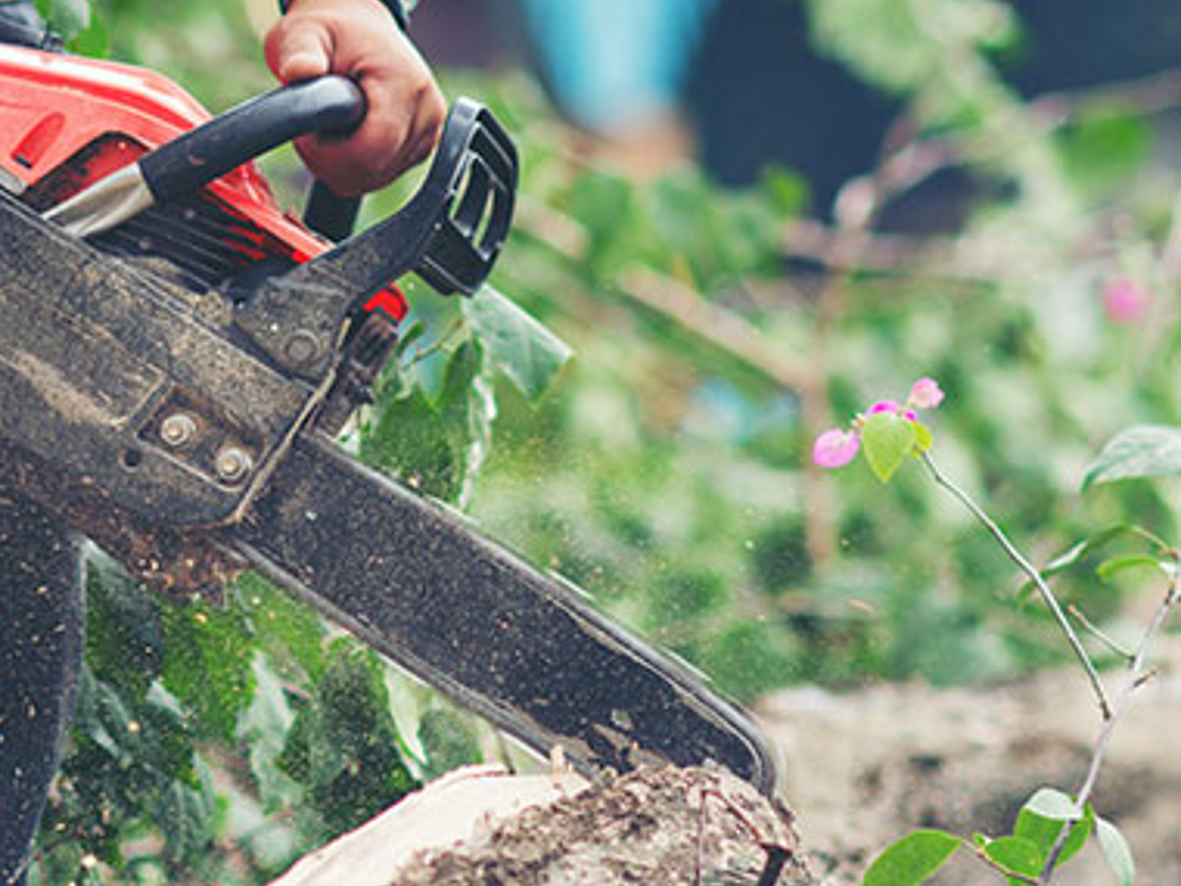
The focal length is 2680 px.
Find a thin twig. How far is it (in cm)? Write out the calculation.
Position in the image: (1033, 576)
Edge pixels: (927, 452), (1111, 716)
Apparent size = √((1111 − 927)² + (716 − 452)²) = 322 px
Physical size ≈ 18.9 cm
Depth = focal length × physical size ÷ apparent size = 2680 × 18.9 ÷ 322 = 157.3 cm
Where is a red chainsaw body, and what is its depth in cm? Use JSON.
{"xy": [101, 138], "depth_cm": 146.6}
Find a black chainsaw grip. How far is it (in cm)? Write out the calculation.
Position in the image: (250, 135)
Edge pixels: (144, 178), (358, 88)
Apparent size = √((358 − 144)² + (178 − 88)²) = 232 px
Physical size ≈ 12.5 cm
Depth = focal length × physical size ÷ apparent size = 2680 × 12.5 ÷ 232 = 144.4 cm
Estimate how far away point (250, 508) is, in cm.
147.7
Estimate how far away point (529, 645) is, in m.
1.493
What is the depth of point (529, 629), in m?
1.491
